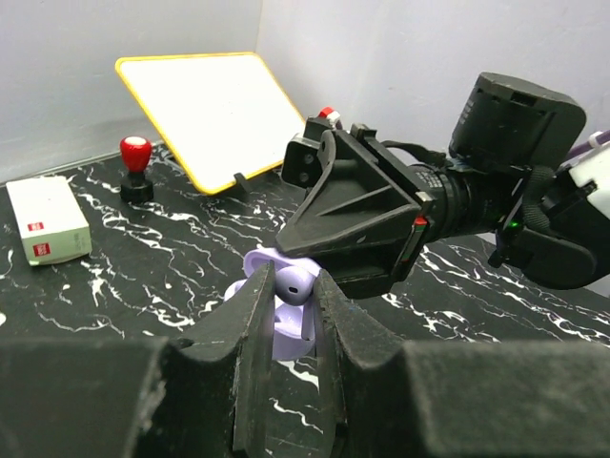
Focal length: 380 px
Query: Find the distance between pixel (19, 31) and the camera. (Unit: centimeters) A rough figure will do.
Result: approximately 42 cm
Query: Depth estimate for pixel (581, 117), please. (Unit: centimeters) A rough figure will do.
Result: approximately 23 cm
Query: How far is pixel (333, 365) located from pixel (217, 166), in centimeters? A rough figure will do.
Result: approximately 46 cm
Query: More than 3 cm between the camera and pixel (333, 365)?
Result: yep
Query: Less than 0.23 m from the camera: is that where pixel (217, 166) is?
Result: nope
